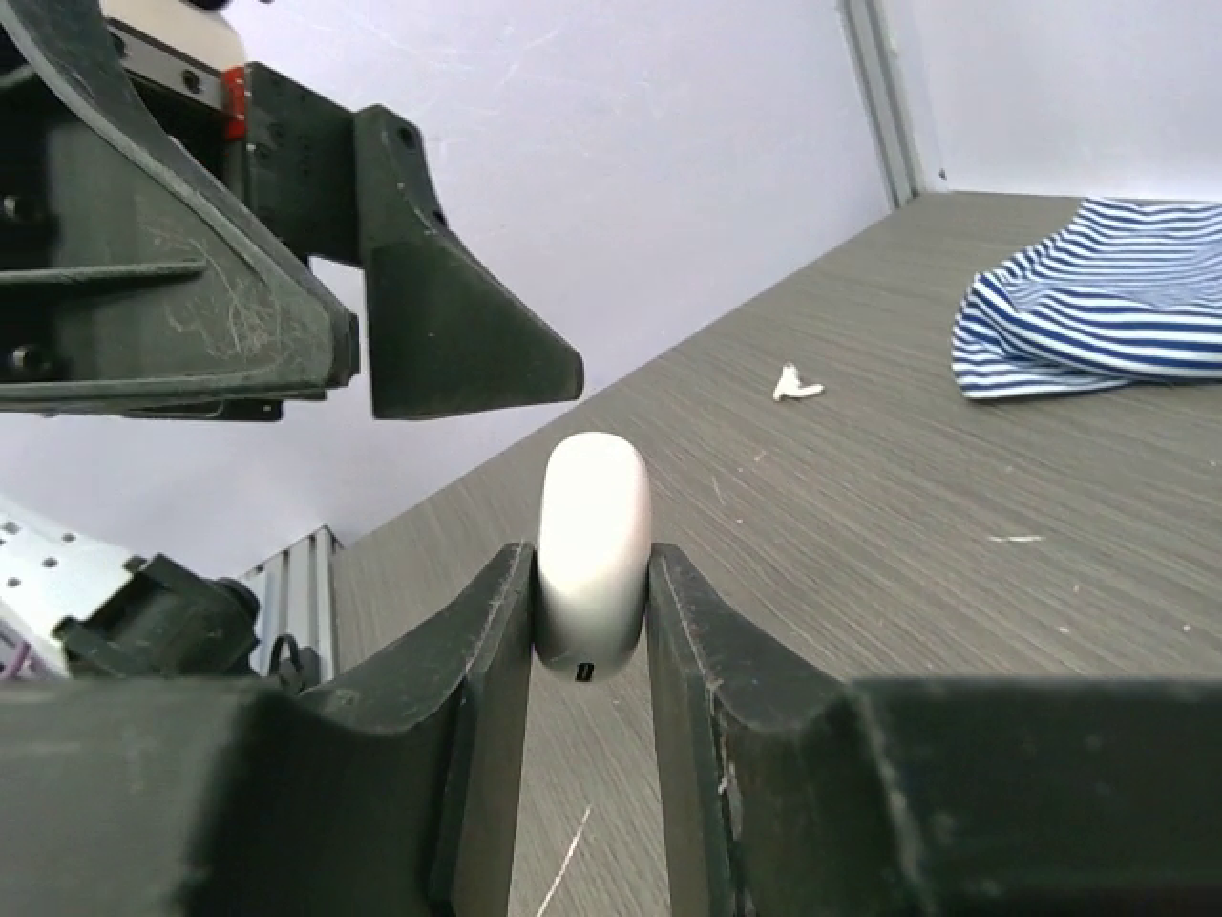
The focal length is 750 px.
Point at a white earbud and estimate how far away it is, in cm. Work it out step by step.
Pixel: (596, 514)
Edge pixels: (588, 681), (598, 433)
Span in the image = √((598 − 588)² + (681 − 433)²) = 248 px
Physical span ≈ 4.6 cm
Distance = focal length × physical span ÷ span in the image = 750 × 4.6 ÷ 248 = 13.9 cm
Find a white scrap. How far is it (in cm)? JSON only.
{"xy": [791, 386], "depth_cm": 56.8}
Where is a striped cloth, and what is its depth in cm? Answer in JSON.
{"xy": [1110, 304], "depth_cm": 42.7}
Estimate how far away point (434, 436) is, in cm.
76.3
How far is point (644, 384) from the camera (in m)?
0.698
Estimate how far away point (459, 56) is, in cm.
63.8
